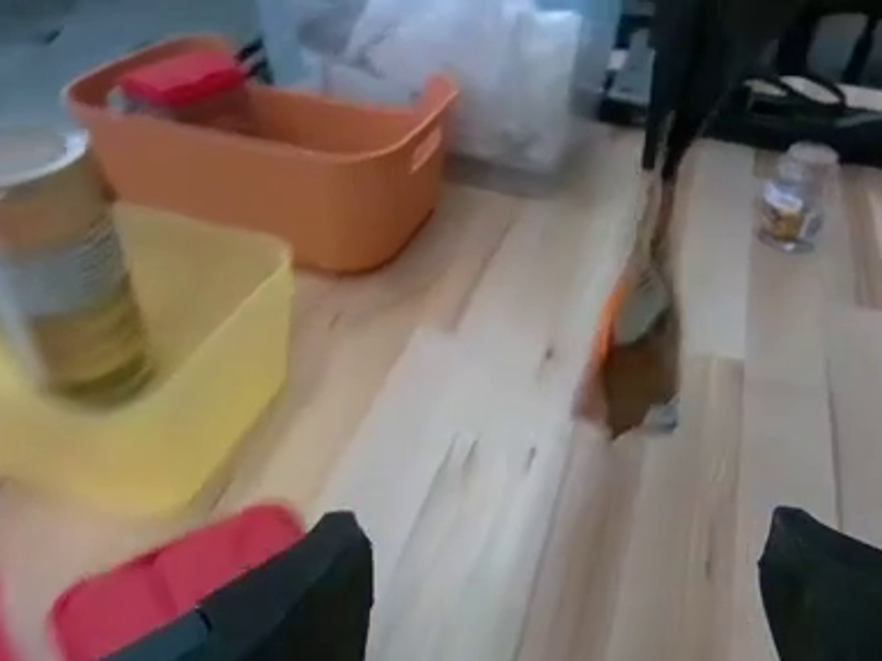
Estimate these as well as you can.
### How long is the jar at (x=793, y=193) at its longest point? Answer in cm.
about 6.9 centimetres

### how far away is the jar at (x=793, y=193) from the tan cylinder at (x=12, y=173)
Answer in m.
about 0.428 metres

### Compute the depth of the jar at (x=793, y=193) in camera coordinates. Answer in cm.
about 47.8 centimetres

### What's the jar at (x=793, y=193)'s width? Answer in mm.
about 39 millimetres

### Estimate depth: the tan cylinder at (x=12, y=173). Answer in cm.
about 28.3 centimetres

